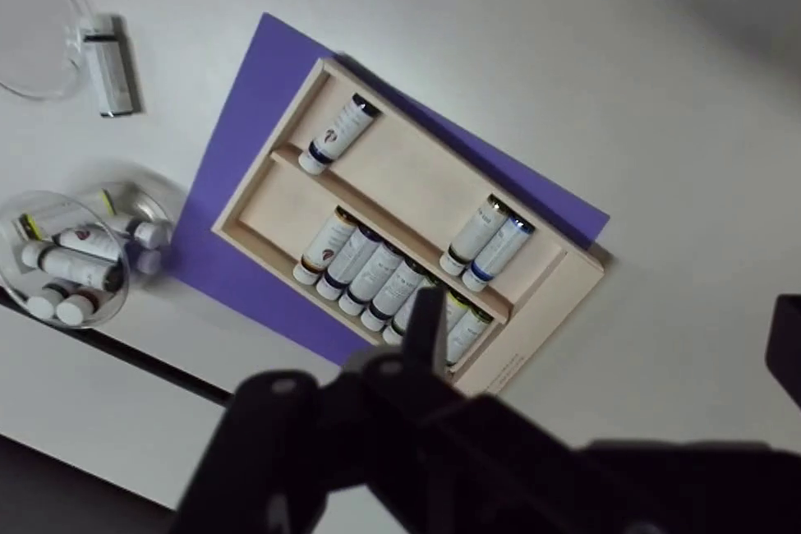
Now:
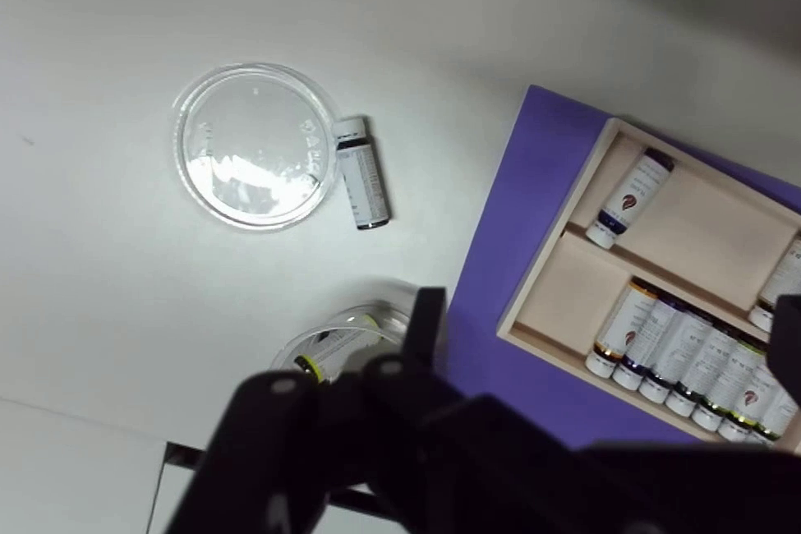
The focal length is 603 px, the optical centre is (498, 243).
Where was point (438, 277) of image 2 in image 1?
[176, 170]
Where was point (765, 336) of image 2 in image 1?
[447, 277]
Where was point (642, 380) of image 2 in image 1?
[340, 293]
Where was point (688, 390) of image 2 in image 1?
[376, 309]
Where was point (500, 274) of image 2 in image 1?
[231, 178]
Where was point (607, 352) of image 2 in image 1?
[309, 264]
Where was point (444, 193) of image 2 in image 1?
[184, 97]
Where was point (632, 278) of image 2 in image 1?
[337, 204]
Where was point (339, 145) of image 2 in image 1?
[85, 38]
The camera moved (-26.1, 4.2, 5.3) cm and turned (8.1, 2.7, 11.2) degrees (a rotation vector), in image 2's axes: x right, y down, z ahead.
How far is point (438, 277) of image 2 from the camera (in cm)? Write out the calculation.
Same point in image 1: (176, 170)
Lens distortion: small
Corrected for the turn = (176, 170) rotated by (-8.1, -2.7, -11.2) degrees = (139, 323)
Shift in x = 139 - 438 = -299 px
Pixels from centre = 139 - 498 = -359 px
Depth = (focal length * move right - pixels from centre * move ahead) / shift = (603 * (-26.1) - (-359) * 5.3) / (-299) = (-15738.3 - (-1902.7)) / (-299) = -13835.6 / (-299) = 46.3 cm
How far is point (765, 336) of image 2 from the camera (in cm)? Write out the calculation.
Same point in image 1: (447, 277)
Lens distortion: small
Corrected for the turn = (447, 277) rotated by (-8.1, -2.7, -11.2) degrees = (433, 376)
Shift in x = 433 - 765 = -332 px
Pixels from centre = 433 - 498 = -65 px
Depth = (focal length * move right - pixels from centre * move ahead) / shift = (603 * (-26.1) - (-65) * 5.3) / (-332) = (-15738.3 - (-344.5)) / (-332) = -15393.8 / (-332) = 46.4 cm
